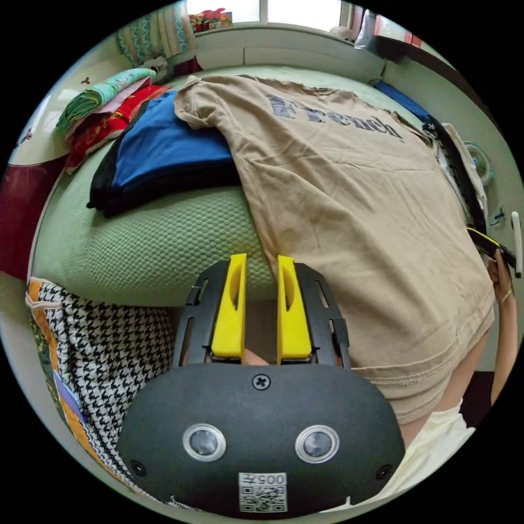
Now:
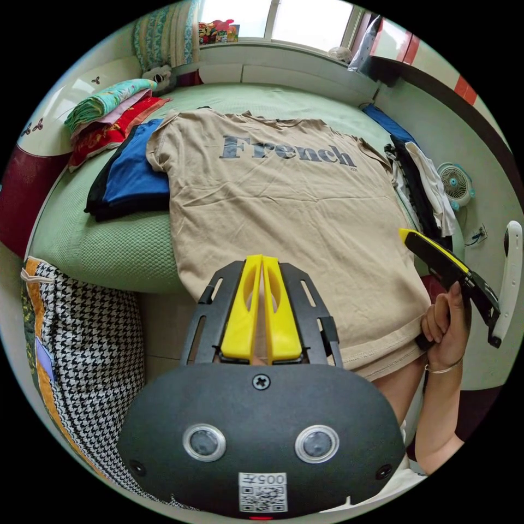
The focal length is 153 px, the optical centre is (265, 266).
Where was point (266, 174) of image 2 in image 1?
[334, 139]
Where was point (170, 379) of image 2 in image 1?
on the gripper
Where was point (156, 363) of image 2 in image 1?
hidden
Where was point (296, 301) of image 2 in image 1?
moved
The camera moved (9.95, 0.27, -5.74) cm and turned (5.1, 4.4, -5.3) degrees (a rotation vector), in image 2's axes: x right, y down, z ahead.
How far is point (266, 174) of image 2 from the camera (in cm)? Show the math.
In image 1: (334, 139)
Lens distortion: too large to triangulate
Depth ≈ 23.9 cm
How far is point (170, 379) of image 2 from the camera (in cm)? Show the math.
In image 1: it moves with the camera, so can't triangulate
Depth ≈ 4.3 cm
